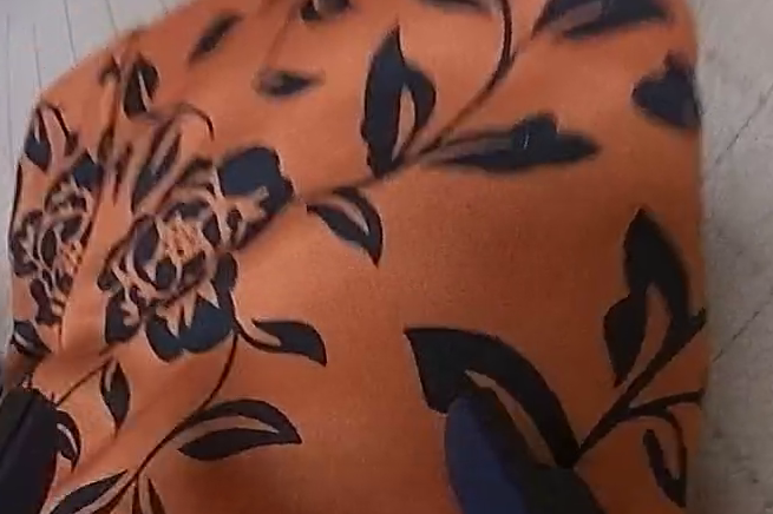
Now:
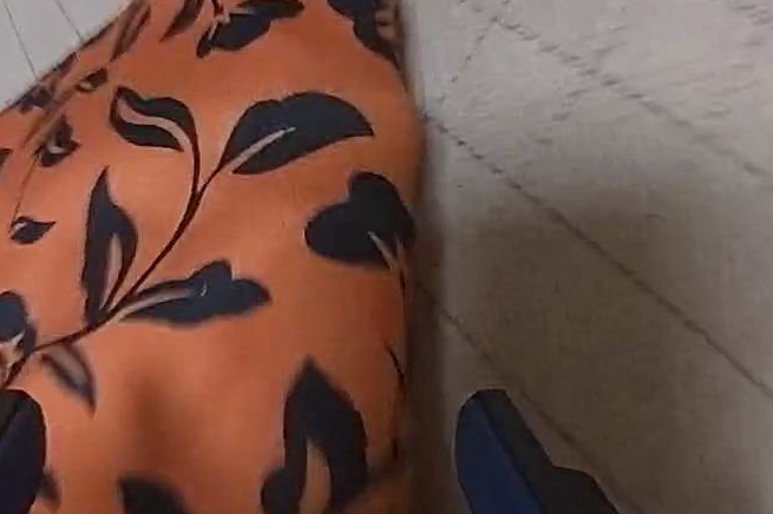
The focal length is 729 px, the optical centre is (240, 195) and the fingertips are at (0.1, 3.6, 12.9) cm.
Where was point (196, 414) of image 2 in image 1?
[519, 257]
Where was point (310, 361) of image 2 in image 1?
[644, 212]
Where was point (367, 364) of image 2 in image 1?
[686, 222]
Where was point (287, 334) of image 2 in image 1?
[621, 185]
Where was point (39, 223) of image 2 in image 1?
[302, 77]
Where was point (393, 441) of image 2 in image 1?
[701, 302]
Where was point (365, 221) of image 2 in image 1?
[676, 98]
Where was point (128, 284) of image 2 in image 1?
[427, 135]
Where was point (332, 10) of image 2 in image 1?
out of view
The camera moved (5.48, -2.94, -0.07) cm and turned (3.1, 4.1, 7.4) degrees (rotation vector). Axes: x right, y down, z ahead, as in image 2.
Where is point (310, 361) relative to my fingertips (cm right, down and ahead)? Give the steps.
Match in image 1: (644, 212)
Lens distortion: too large to triangulate
Depth ≈ 13.0 cm
Right of the camera = (x − centre x) × depth / focal length = (310 − 240) × 13.0 / 729 = 1.2 cm
Down from the camera = (y − centre y) × depth / focal length = (361 − 195) × 13.0 / 729 = 3.0 cm
From the fingertips = (right, down, depth) − fingertips = (1.2, 3.0, 13.0) − (0.1, 3.6, 12.9) = (1.1, -0.6, 0.1) cm
Between the fingers? yes
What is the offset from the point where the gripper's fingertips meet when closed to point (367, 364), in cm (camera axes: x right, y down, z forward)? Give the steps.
Match in image 1: (686, 222)
Lens distortion: too large to triangulate
Depth ≈ 13.0 cm
Right of the camera = (x − centre x) × depth / focal length = (367 − 240) × 13.0 / 729 = 2.3 cm
Down from the camera = (y − centre y) × depth / focal length = (364 − 195) × 13.0 / 729 = 3.0 cm
From the fingertips = (right, down, depth) − fingertips = (2.3, 3.0, 13.0) − (0.1, 3.6, 12.9) = (2.2, -0.6, 0.1) cm
Between the fingers? maybe
